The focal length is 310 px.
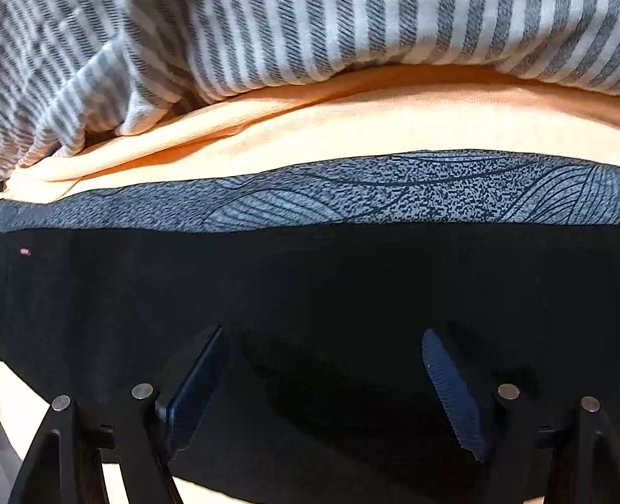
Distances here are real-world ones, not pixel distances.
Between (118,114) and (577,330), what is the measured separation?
31.1 cm

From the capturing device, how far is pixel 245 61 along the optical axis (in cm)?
14.1

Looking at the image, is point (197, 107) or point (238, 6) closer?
point (238, 6)

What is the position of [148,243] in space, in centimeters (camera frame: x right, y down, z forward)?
(-9.7, -0.4, 16.7)

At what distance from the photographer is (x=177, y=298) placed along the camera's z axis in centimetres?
15.2

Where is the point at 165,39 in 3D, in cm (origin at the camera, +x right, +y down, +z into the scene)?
(-8.3, -11.8, 12.8)

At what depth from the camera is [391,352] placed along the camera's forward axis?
4.96 inches

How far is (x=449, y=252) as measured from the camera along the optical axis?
0.425ft

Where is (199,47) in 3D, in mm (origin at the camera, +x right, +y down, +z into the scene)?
(-63, -112, 135)

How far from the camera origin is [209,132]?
183mm

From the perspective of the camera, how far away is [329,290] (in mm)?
143

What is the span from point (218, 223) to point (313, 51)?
0.102 meters

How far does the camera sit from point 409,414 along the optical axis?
111mm

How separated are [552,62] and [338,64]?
0.114 metres

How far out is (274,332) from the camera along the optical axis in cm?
14.1

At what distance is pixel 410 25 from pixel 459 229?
3.78 inches

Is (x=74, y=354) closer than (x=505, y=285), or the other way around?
(x=505, y=285)

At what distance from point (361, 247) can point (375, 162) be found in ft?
0.139

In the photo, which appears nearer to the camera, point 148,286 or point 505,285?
point 505,285

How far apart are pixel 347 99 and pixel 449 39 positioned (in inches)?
2.72

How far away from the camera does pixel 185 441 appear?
0.071 metres
